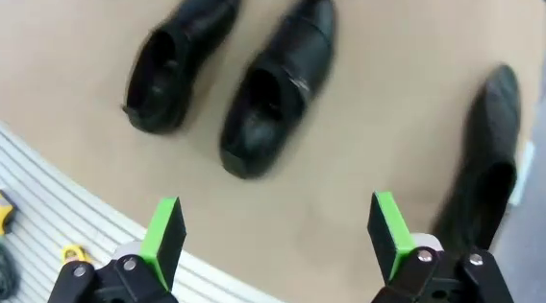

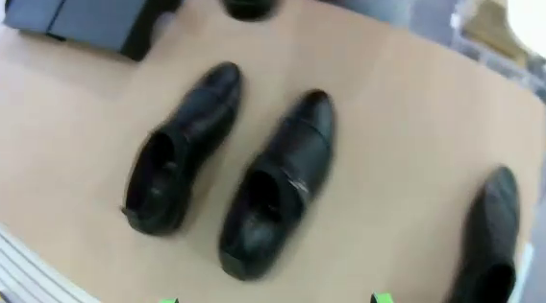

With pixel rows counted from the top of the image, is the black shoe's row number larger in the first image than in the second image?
No.
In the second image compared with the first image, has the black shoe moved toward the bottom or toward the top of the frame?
Toward the bottom.
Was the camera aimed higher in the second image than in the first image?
Yes.
